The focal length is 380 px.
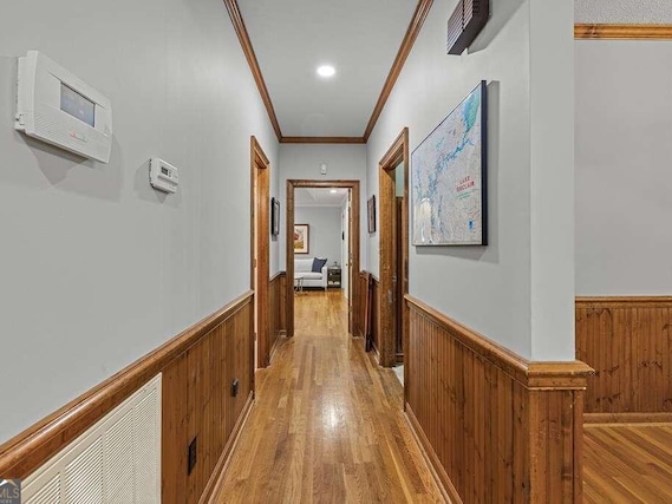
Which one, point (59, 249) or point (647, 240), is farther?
point (647, 240)

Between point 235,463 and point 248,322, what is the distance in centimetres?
92

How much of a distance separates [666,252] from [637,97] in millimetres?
1051

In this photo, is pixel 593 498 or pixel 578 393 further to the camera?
pixel 593 498

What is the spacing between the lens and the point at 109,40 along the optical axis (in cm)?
94

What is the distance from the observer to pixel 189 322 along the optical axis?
153 centimetres

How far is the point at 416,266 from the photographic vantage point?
2544 mm

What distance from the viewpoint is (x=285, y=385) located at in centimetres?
329

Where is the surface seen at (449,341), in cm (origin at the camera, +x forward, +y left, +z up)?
(184, -54, -43)

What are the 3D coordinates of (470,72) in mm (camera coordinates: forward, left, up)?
(1616, -562, 751)

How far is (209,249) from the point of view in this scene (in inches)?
71.5

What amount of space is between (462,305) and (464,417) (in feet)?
1.56

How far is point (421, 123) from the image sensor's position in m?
2.39

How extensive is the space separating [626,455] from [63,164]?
2.96 meters

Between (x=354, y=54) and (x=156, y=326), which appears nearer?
(x=156, y=326)

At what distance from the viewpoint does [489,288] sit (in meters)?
1.43

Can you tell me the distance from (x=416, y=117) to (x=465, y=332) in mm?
1508

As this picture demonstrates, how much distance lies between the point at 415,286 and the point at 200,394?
1510 mm

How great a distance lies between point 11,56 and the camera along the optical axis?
63cm

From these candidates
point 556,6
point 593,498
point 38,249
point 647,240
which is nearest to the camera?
point 38,249

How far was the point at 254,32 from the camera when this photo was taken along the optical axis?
246 cm

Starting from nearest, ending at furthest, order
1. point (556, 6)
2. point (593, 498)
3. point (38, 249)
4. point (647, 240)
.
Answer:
point (38, 249), point (556, 6), point (593, 498), point (647, 240)

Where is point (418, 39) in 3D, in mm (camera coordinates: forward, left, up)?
(2395, -513, 1324)
